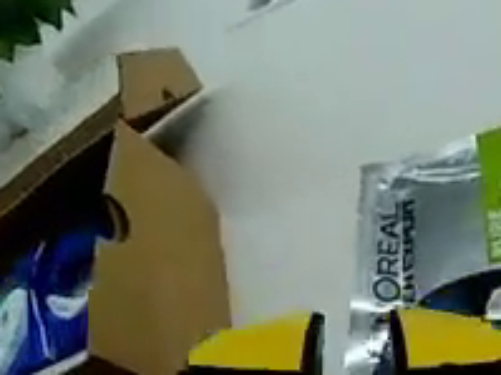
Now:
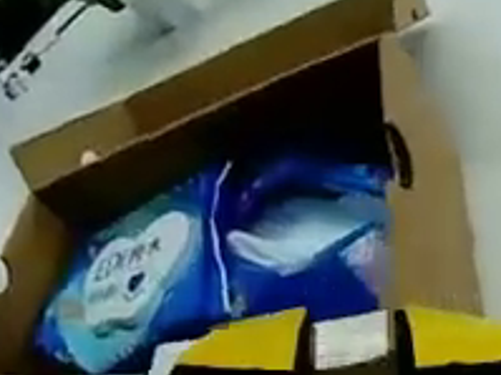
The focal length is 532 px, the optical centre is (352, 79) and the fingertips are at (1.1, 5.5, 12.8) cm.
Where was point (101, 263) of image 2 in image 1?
out of view
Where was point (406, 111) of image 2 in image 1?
[127, 182]
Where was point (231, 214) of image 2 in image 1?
[45, 283]
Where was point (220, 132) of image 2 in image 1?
[30, 219]
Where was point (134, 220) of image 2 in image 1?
out of view
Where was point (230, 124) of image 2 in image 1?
[35, 212]
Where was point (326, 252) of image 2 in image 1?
[84, 304]
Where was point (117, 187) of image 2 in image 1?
out of view
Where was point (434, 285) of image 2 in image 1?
[150, 321]
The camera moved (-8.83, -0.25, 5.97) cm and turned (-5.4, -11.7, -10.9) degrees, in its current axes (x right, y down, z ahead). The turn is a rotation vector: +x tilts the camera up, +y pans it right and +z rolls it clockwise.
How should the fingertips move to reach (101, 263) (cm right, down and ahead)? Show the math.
Same point in image 1: out of view, so can't triangulate
Depth by eye ≈ 31.3 cm
Right of the camera ≈ -16.8 cm
Down from the camera ≈ 12.3 cm
Offset = (right, down, depth) - fingertips = (-16.8, 12.3, 31.3) - (1.1, 5.5, 12.8) = (-17.9, 6.8, 18.5) cm
Between the fingers? no
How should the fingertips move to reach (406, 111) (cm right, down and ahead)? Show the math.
Same point in image 1: (127, 182)
Lens distortion: too large to triangulate
Depth by eye ≈ 21.7 cm
Right of the camera = (x - centre x) × depth / focal length = (406 - 352) × 21.7 / 532 = 2.2 cm
Down from the camera = (y - centre y) × depth / focal length = (111 - 79) × 21.7 / 532 = 1.3 cm
Offset = (right, down, depth) - fingertips = (2.2, 1.3, 21.7) - (1.1, 5.5, 12.8) = (1.1, -4.2, 8.9) cm
Between the fingers? no
